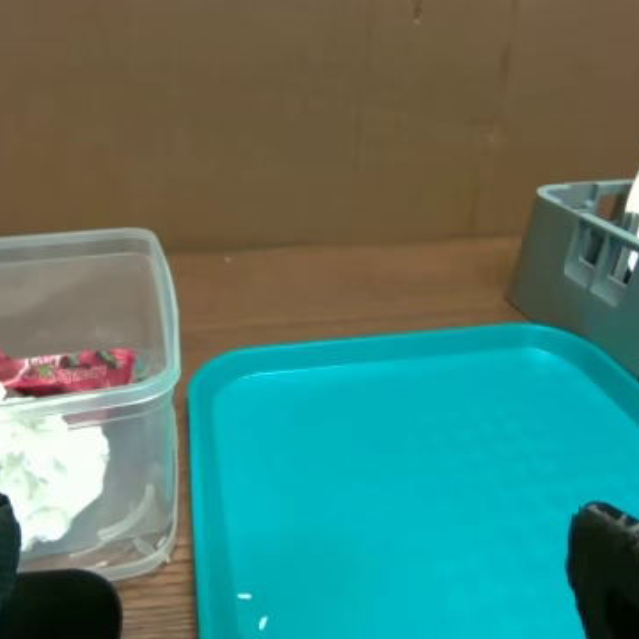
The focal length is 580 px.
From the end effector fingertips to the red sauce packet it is 28.9 centimetres.
